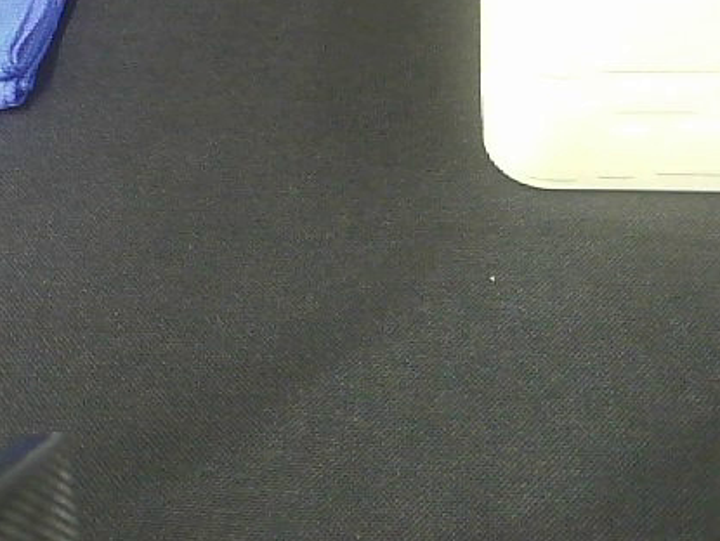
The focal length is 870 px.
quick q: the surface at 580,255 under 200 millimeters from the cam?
no
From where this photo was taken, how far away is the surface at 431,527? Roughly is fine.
About 337 millimeters.
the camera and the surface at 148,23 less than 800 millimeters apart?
yes
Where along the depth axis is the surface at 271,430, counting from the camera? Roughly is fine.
362 millimeters, roughly.
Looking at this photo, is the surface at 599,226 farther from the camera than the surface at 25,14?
no
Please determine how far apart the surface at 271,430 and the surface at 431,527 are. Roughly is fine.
Straight line: 77 millimeters.
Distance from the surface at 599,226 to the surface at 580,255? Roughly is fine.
Around 20 millimeters.
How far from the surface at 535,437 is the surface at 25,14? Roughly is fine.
Around 353 millimeters.
